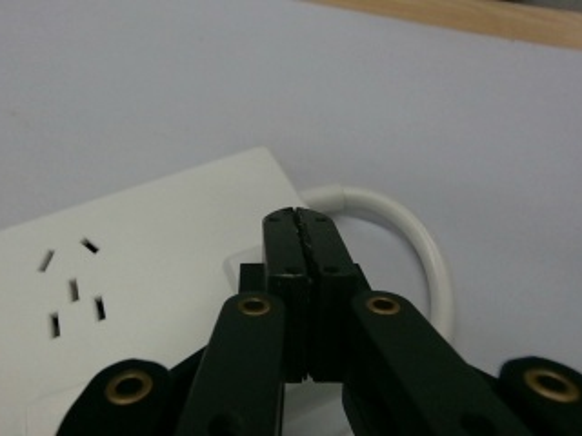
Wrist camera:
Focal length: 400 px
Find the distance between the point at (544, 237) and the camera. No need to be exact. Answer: The camera is 15 cm from the point at (544, 237).
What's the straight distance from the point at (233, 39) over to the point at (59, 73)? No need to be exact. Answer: roughly 11 cm
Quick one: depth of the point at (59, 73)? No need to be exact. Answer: 22 cm.
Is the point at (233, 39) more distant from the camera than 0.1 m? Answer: Yes
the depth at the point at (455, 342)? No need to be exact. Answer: Around 13 cm.
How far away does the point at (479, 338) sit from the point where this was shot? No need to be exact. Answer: Looks like 13 cm.
